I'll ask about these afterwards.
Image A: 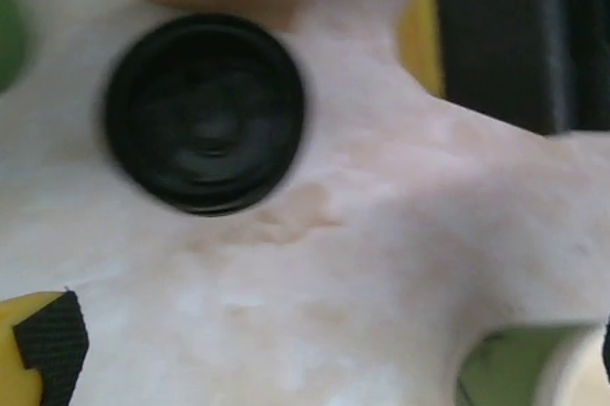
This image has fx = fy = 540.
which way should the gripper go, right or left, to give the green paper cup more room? left
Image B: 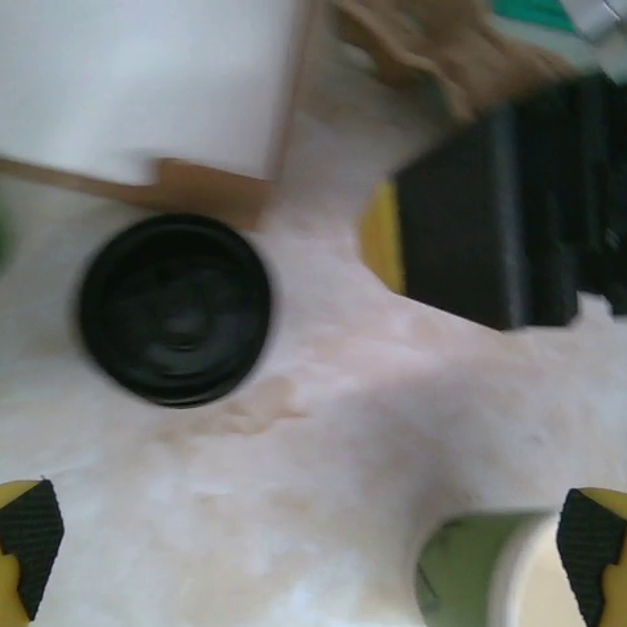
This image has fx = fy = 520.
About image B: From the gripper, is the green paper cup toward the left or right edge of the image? right
